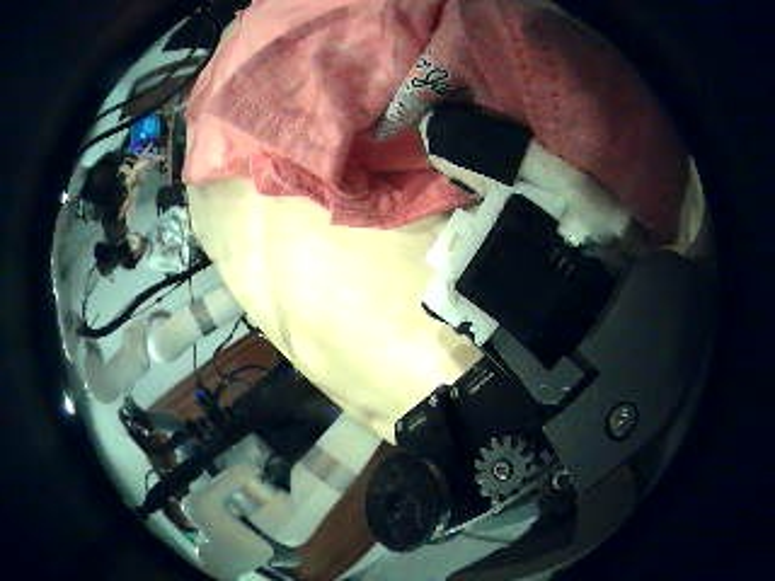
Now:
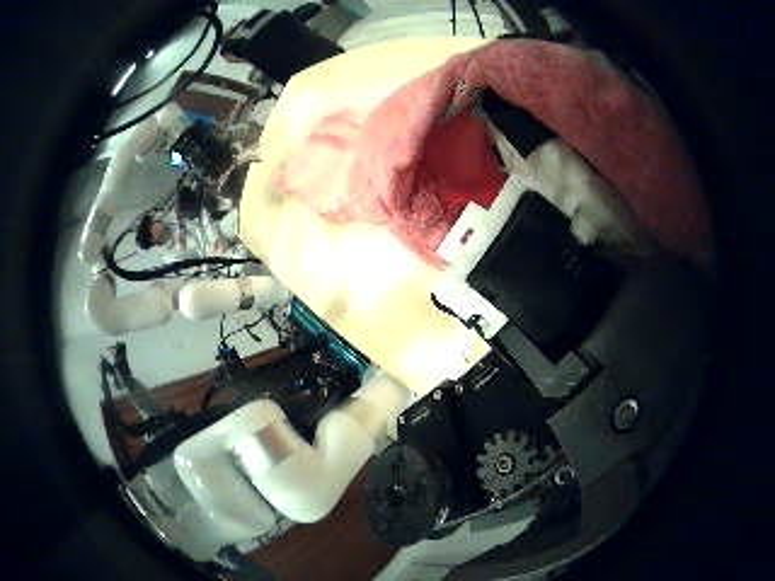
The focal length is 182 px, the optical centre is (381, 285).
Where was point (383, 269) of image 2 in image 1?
[314, 331]
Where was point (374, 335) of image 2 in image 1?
[331, 389]
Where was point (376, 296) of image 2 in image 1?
[318, 357]
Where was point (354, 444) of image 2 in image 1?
[320, 500]
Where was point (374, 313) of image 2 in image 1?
[322, 372]
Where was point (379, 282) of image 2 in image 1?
[314, 343]
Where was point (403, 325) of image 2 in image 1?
[358, 397]
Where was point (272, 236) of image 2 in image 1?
[210, 244]
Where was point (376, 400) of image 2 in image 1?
[342, 455]
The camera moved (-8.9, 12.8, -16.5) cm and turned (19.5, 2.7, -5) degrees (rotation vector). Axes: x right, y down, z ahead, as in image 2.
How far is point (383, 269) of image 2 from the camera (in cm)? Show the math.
In image 1: (314, 331)
Lens distortion: small
With the camera's turn undone = (314, 331) rotated by (-19.5, -2.7, 5) degrees = (285, 400)
Disparity in y = 400 - 269 = 131 px
Pixels from centre = 400 - 285 = 115 px
Depth = (focal length * move down - pixels from centre * move ahead) / disparity = (182 * 12.8 - 115 * (-16.5)) / 131 = (2329.6 - (-1897.5)) / 131 = 4227.1 / 131 = 32.3 cm
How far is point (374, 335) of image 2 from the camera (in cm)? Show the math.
In image 1: (331, 389)
Lens distortion: too large to triangulate
Depth ~ 34.5 cm
